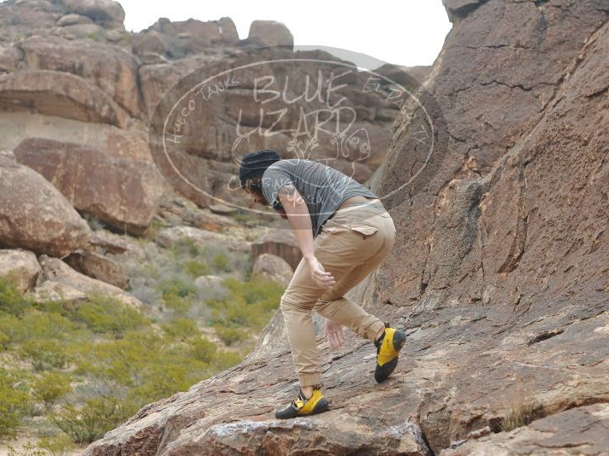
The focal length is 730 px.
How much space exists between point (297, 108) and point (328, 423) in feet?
59.8

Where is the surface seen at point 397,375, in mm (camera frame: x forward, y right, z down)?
(3400, 434, 690)

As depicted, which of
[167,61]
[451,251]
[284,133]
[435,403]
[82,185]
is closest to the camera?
[435,403]

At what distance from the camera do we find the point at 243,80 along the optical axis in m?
22.3

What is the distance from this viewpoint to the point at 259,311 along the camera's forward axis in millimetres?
14853

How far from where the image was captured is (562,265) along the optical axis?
3.59 meters

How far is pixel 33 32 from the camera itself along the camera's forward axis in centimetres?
3037

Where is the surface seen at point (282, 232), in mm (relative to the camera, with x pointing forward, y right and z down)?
(19777, -594, 128)

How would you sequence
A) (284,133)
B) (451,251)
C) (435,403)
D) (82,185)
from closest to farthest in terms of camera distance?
(435,403) → (451,251) → (82,185) → (284,133)

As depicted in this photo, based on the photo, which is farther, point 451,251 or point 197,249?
point 197,249

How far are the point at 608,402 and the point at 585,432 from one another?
243 millimetres

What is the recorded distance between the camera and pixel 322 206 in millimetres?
3270

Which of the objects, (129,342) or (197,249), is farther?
(197,249)

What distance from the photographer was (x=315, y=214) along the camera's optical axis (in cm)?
330

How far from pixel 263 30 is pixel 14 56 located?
1327 centimetres

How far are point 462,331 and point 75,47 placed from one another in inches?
977

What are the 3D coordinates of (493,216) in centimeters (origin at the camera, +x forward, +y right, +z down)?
(430, 111, -7)

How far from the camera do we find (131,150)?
80.5ft

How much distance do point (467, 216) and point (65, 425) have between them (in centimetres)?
440

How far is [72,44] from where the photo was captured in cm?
2626

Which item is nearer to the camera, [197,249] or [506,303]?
[506,303]

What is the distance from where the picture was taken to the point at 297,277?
3.23 metres

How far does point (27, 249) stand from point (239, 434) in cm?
1123
